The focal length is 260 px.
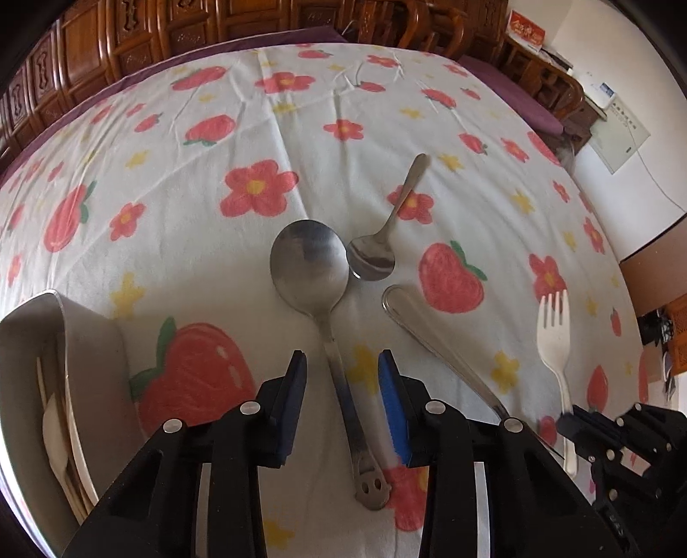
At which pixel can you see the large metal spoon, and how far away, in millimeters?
[316, 279], 136 millimeters

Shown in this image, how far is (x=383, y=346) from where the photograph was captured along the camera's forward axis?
0.139 metres

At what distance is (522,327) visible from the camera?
0.509 feet

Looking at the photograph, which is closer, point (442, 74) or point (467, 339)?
point (467, 339)

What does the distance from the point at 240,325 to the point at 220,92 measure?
0.270 metres

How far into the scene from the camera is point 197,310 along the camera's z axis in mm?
132

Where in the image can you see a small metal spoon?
(378, 247)

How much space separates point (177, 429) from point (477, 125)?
0.377m

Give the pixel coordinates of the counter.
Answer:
(335, 142)

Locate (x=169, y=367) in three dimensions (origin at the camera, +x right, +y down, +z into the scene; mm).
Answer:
(-96, 41, 119)

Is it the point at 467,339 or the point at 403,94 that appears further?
the point at 403,94

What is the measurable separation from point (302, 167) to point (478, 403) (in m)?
0.198

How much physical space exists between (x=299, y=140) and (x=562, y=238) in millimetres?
272

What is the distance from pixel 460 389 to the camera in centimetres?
13.5

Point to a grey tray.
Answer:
(92, 344)

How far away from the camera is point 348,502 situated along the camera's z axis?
0.106 metres

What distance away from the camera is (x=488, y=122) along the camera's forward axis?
0.840ft

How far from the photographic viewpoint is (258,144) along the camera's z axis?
18.1cm

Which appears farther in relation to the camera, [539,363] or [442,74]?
[442,74]

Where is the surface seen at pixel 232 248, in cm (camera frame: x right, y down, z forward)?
(-6.6, -2.6, 14.7)

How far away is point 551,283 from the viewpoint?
17.4cm
